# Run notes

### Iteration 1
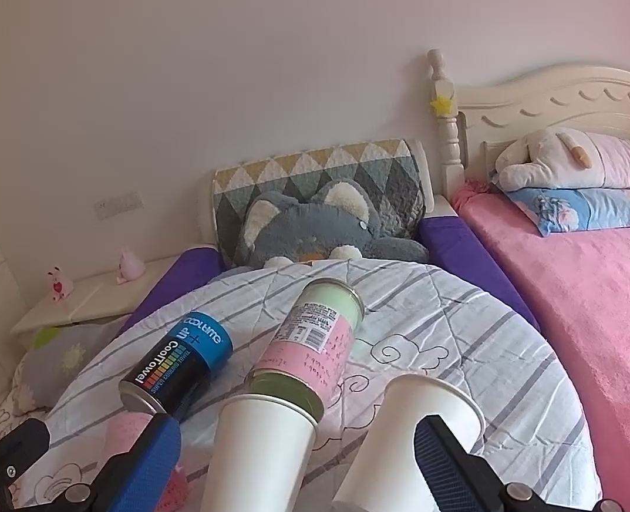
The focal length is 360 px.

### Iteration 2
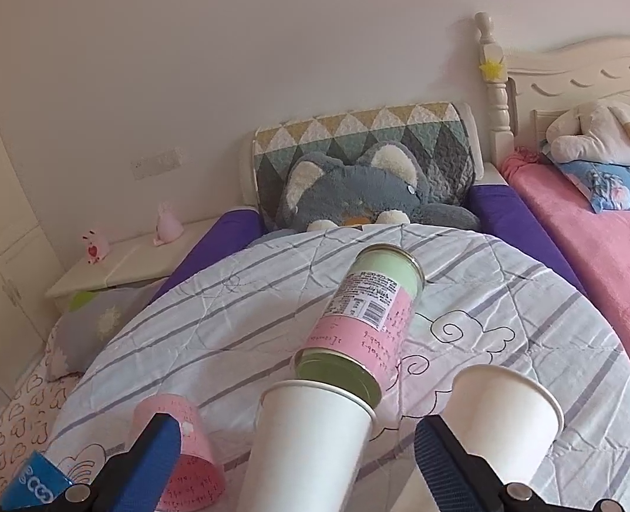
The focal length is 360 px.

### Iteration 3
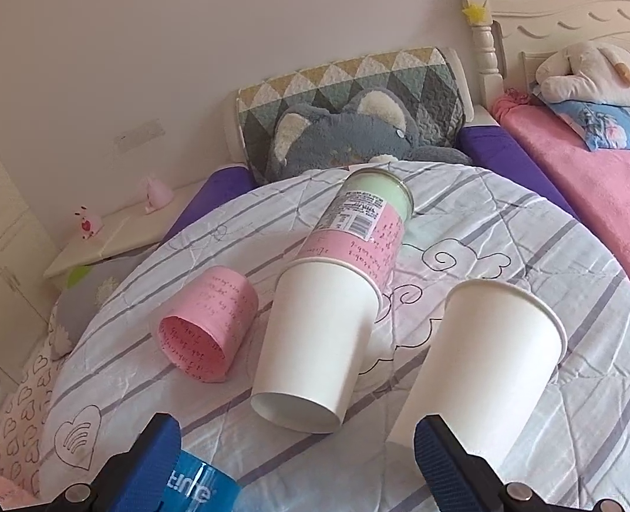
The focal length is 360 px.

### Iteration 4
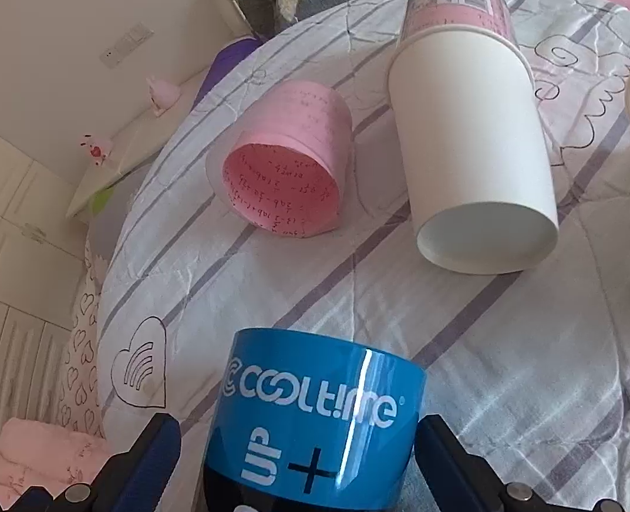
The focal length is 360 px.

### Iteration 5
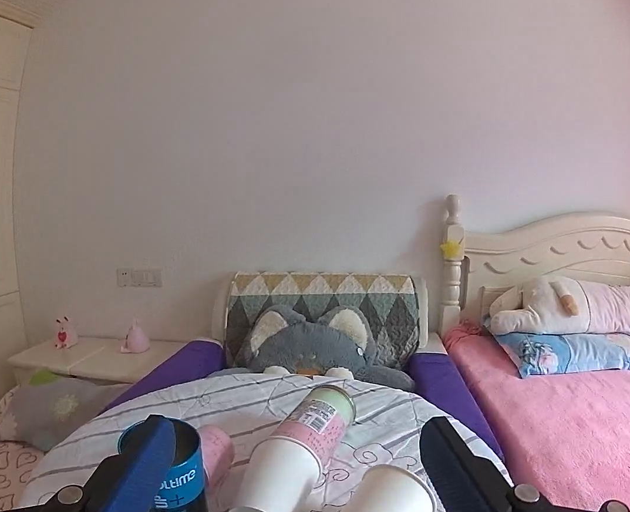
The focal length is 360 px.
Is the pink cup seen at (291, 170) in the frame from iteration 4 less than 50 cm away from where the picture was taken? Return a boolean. true
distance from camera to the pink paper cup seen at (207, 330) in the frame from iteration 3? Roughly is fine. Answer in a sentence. The depth is 22 cm.
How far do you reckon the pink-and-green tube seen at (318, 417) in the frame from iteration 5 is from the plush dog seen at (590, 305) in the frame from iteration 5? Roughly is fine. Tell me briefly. About 118 cm.
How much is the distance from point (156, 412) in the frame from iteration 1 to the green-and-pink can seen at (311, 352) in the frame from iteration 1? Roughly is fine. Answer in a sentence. I get 14 cm.
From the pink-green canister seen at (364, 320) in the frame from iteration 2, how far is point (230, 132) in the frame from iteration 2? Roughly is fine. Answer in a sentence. It's about 119 cm.
